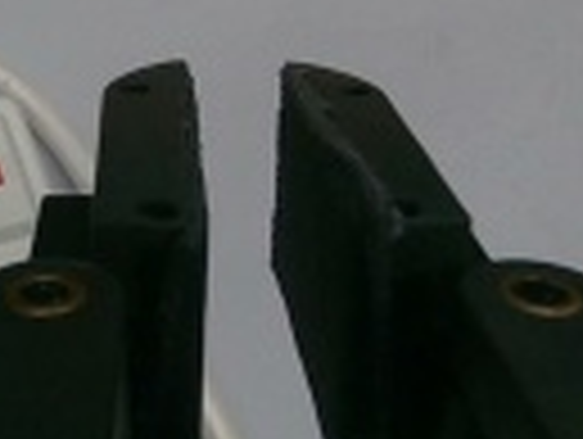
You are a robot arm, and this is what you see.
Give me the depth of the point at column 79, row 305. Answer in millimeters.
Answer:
around 73 millimeters
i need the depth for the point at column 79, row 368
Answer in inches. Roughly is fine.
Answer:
around 3 inches
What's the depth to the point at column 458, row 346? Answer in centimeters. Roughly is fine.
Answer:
around 8 centimeters
